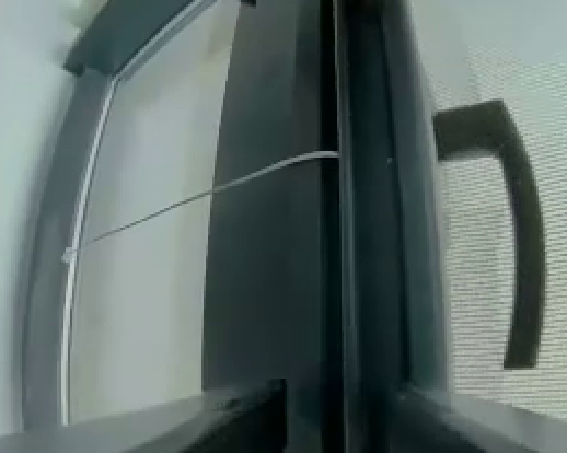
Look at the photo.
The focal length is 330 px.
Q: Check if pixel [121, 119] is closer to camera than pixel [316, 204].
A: no
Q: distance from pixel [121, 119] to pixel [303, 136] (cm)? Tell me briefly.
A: Straight-line distance, pixel [121, 119] to pixel [303, 136]: 65.2cm.
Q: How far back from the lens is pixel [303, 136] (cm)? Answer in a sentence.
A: In camera coordinates, pixel [303, 136] has a depth of 14.0cm.
